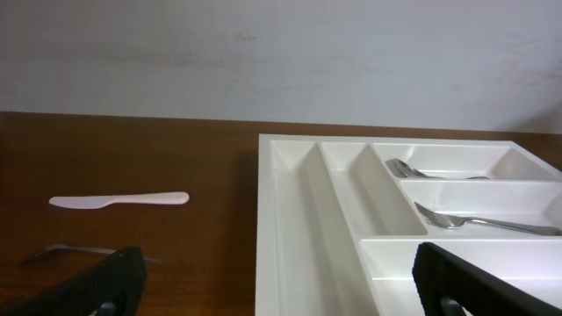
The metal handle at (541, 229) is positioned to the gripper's right.
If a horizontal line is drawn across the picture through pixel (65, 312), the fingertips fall above it.
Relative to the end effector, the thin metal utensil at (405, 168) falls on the right.
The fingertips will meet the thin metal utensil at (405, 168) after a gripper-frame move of 19.6 centimetres right, 14.0 centimetres down and 32.8 centimetres forward.
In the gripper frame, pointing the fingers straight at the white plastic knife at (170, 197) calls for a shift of 14.6 centimetres left and 14.0 centimetres down.
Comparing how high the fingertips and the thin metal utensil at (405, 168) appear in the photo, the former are lower.
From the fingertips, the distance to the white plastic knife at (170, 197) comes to 31.7 centimetres.
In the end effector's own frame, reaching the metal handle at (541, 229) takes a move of 33.9 centimetres right, 17.3 centimetres down and 22.0 centimetres forward.
